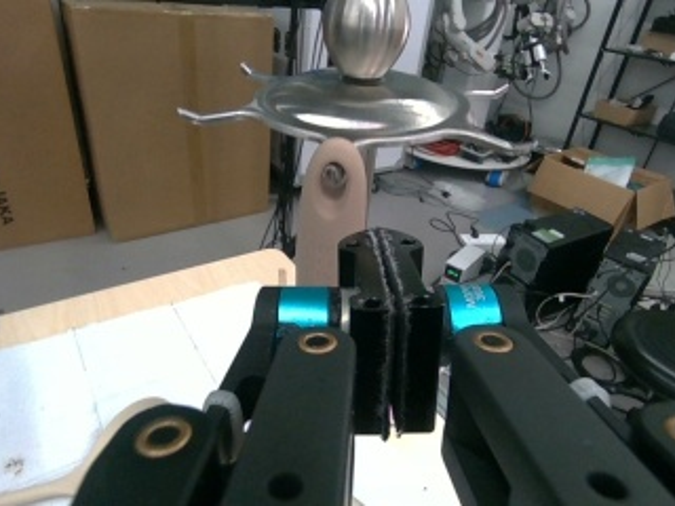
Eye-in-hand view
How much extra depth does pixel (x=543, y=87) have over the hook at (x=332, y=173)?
9.8 feet
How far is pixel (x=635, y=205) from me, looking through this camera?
7.1 feet
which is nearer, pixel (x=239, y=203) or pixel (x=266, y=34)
Pixel (x=266, y=34)
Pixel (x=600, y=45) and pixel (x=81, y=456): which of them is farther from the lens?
Pixel (x=600, y=45)
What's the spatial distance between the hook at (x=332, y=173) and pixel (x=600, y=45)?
10.8 feet
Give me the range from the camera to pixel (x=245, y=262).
2.6 feet
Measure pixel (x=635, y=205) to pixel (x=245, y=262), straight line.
6.9 feet
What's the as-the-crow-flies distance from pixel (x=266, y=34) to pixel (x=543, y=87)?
7.0 feet
